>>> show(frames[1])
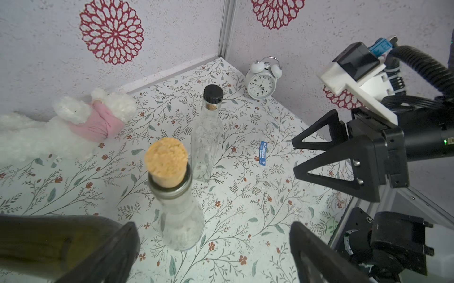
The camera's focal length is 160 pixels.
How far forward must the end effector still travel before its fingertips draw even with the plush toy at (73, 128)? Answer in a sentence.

To be level with the plush toy at (73, 128), the gripper must still advance 0.256 m.

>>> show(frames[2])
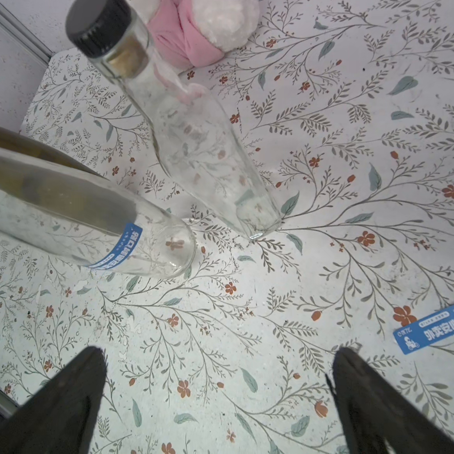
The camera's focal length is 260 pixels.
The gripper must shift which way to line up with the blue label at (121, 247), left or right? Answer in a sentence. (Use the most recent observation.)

The blue label at (121, 247) lies to the gripper's left.

